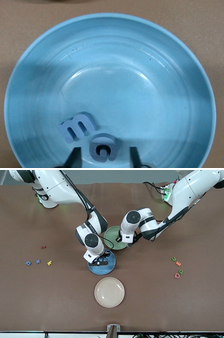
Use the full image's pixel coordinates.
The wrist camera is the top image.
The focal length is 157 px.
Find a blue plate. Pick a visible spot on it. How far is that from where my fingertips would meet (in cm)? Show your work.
Where the fingertips would meet: at (105, 154), depth ≈ 16.4 cm
Blue plate: at (147, 81), depth ≈ 15.5 cm
Forward = object depth - fingertip depth = 15.5 - 16.4 = -0.9 cm
Right of the fingertips ≈ 4.3 cm
Down from the fingertips ≈ -7.6 cm
Total distance = sqrt(forward^2 + right^2 + down^2) = sqrt((-0.9)^2 + 4.3^2 + (-7.6)^2) = 8.8 cm
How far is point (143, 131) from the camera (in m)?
0.167
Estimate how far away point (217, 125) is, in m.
0.169
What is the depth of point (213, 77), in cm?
15.8
